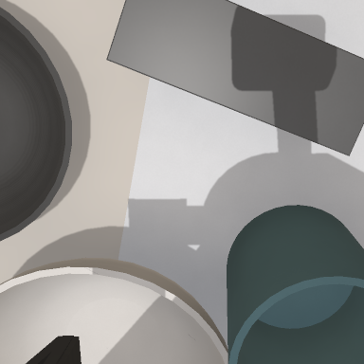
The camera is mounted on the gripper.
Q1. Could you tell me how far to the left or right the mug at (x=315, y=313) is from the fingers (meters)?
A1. 0.048 to the right

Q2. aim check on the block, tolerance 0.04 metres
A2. No

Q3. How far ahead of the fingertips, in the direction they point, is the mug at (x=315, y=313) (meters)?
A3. 0.127

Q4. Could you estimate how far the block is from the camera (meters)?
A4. 0.175

